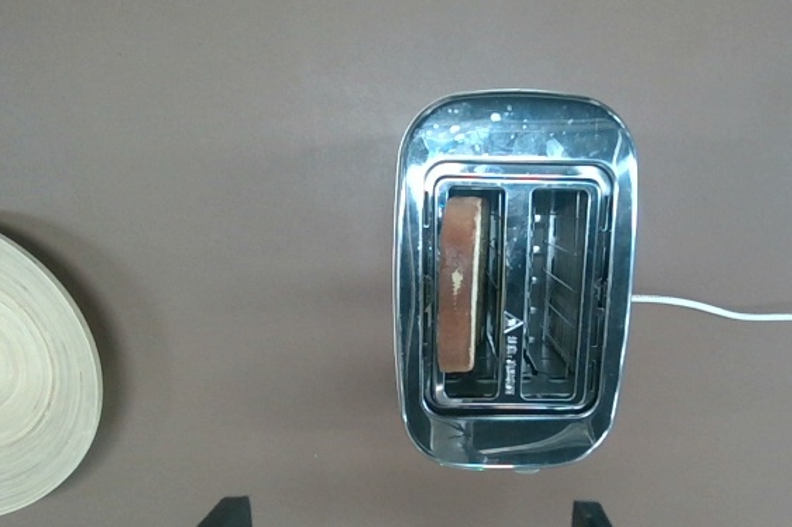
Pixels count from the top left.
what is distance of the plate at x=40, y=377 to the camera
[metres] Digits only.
0.532
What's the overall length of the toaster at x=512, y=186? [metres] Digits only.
0.249
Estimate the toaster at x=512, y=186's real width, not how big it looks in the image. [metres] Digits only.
0.155
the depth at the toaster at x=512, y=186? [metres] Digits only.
0.338
